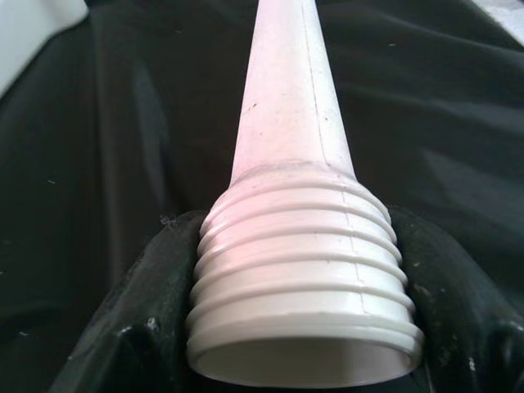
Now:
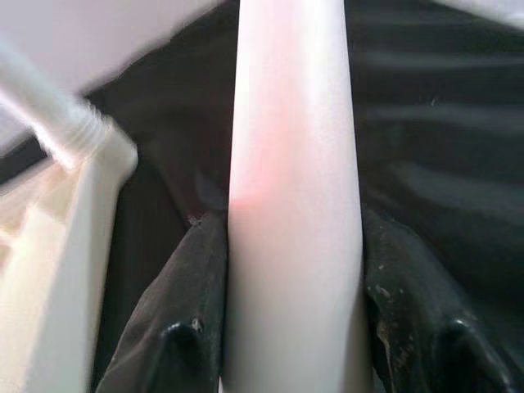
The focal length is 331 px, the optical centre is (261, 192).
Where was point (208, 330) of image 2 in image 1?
on the gripper
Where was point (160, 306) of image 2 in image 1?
on the gripper
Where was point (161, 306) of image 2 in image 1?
on the gripper
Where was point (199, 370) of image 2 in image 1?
on the gripper
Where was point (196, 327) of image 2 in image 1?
on the gripper
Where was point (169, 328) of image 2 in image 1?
on the gripper
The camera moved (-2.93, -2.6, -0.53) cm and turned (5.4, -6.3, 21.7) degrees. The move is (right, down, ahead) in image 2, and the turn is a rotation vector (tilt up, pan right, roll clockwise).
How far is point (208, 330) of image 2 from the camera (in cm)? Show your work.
In image 1: it moves with the camera, so can't triangulate
Depth by eye ≈ 6.2 cm
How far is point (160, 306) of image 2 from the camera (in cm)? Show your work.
In image 1: it moves with the camera, so can't triangulate
Depth by eye ≈ 6.0 cm
